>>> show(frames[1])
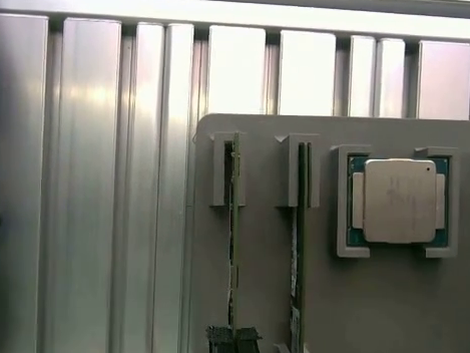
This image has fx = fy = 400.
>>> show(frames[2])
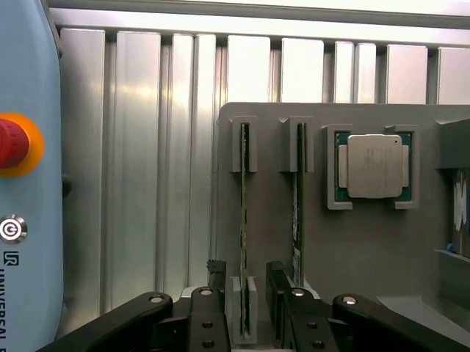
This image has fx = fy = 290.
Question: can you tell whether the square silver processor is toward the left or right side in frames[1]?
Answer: Right

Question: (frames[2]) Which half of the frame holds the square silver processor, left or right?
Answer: Right

